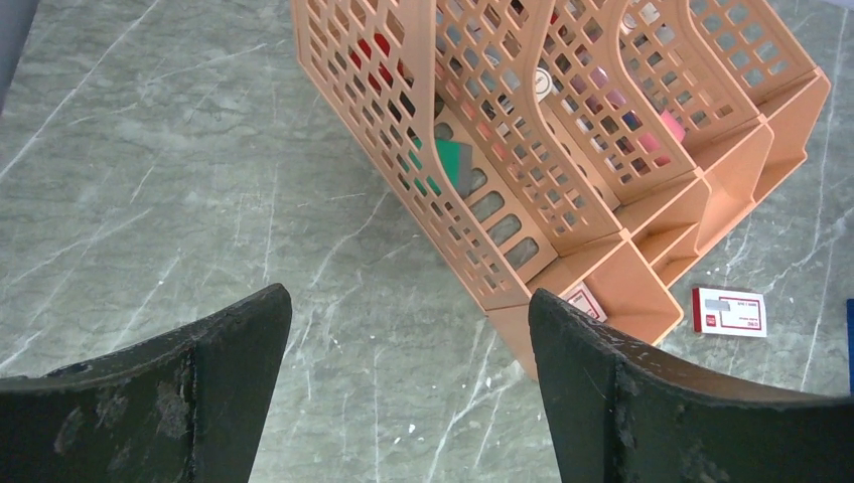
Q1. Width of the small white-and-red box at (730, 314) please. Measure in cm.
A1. My estimate is 3.9 centimetres.

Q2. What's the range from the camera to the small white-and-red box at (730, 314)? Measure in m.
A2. Roughly 0.378 metres.

